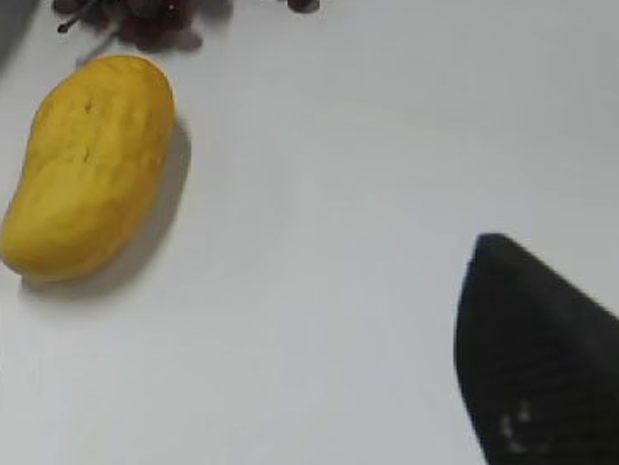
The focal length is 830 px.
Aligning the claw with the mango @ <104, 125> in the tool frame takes 5.0 centimeters to the left and 7.1 centimeters down.
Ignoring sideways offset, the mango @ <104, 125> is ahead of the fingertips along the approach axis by 23.1 centimeters.
